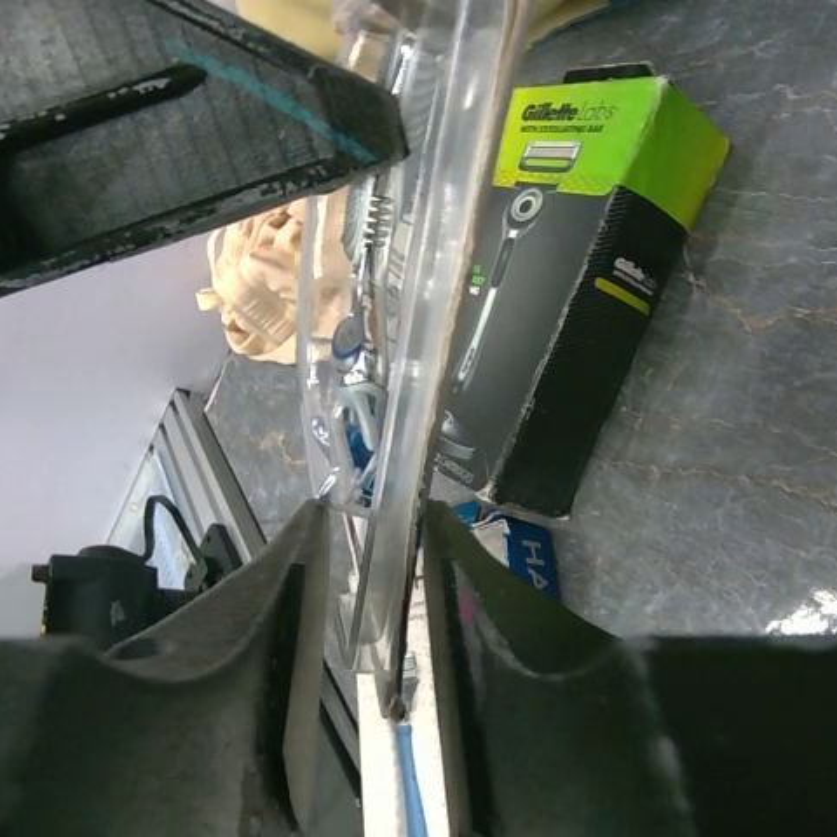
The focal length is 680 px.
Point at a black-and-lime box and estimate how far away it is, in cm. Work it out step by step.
Pixel: (611, 157)
Endpoints: (461, 482), (646, 64)
Span in the image = √((646 - 461)² + (482 - 64)²) = 457 px
True span ≈ 19.5 cm
Depth = focal length · true span / span in the image = 680 · 19.5 / 457 = 29.0 cm
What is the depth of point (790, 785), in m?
0.030
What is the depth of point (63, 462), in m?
0.716
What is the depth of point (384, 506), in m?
0.138
